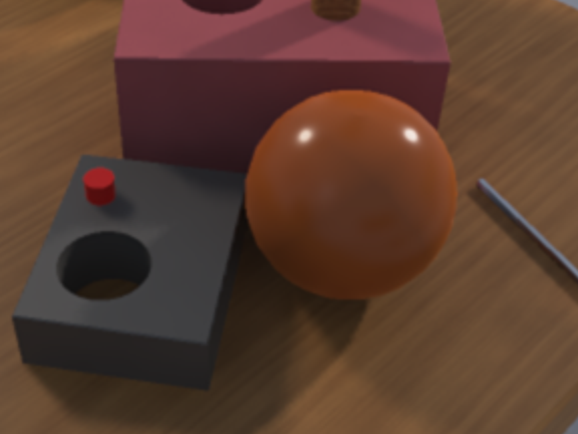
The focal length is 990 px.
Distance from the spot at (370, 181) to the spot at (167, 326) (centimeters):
7
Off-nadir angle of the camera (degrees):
46
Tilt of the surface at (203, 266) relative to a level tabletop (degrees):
0
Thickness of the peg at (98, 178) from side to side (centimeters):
1
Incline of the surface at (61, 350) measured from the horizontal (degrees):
90
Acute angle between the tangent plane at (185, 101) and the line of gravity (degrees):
0
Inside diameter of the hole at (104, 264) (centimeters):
3
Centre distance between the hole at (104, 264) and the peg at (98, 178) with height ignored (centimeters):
3
